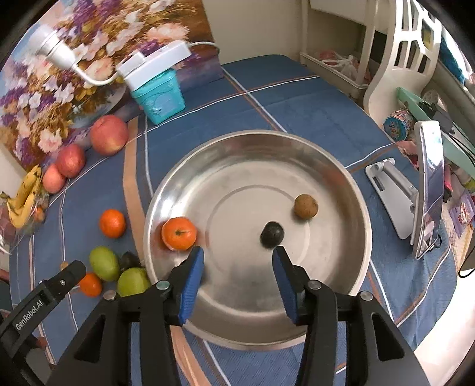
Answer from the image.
[request] If you removed whichever of the tangerine located at (178, 231) or the small dark round fruit located at (272, 232) is further right in the image, which would remain?
[reply] the tangerine
[request] Which half of the photo could be discarded by mistake without losing the teal box located at (160, 98), right or left?
[reply] right
[request] If a scanner bar swept this photo starting at its right side, which would it pass over later, the tangerine located at (178, 231) or the small dark round fruit located at (272, 232)?
[reply] the tangerine
